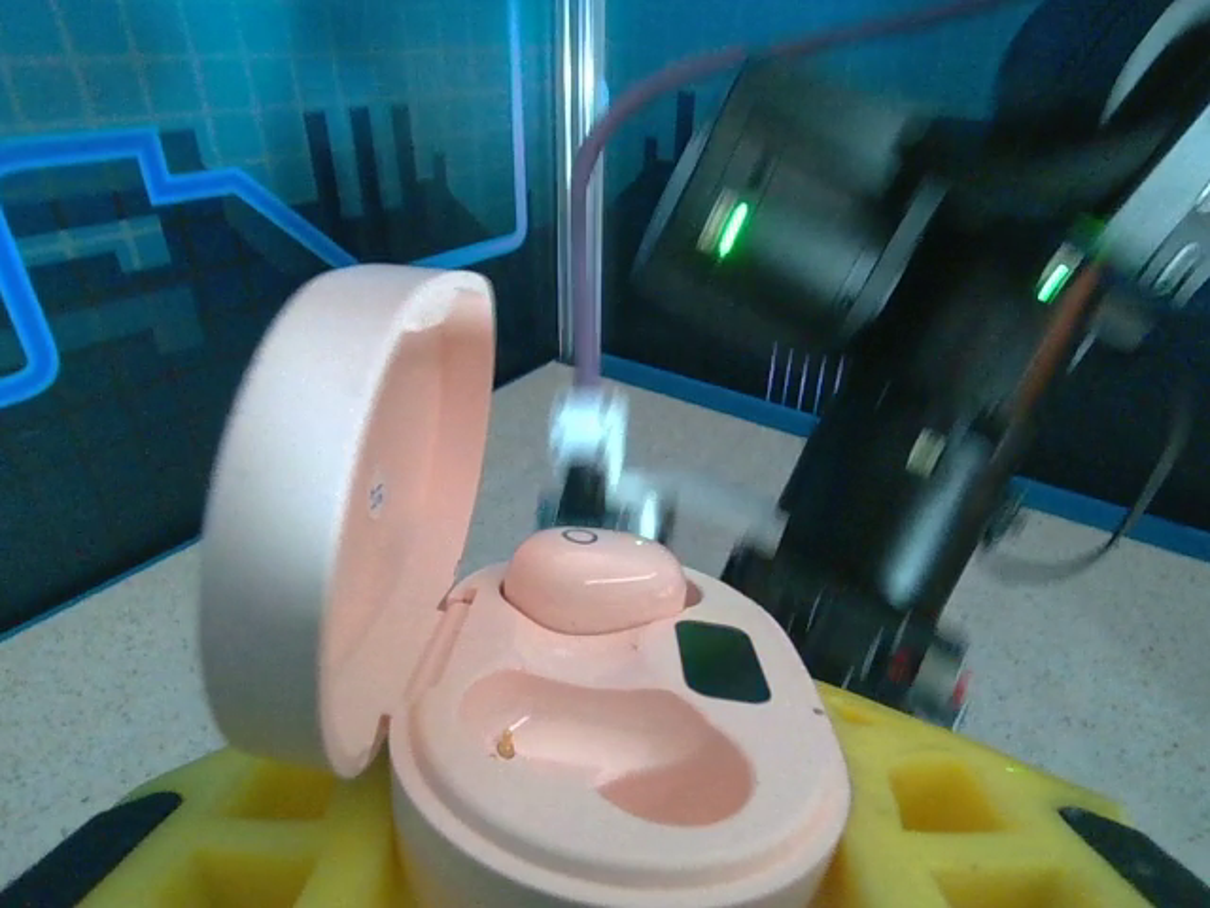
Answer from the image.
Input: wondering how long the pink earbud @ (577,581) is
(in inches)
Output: Around 0.8 in, longest side.
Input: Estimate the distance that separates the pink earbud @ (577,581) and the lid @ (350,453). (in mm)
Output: They're about 40 mm apart.
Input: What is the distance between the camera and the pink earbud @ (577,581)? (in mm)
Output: Roughly 78 mm.
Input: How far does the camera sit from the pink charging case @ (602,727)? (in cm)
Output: Looks like 6.1 cm.
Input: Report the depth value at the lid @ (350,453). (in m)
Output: 0.041 m or so.
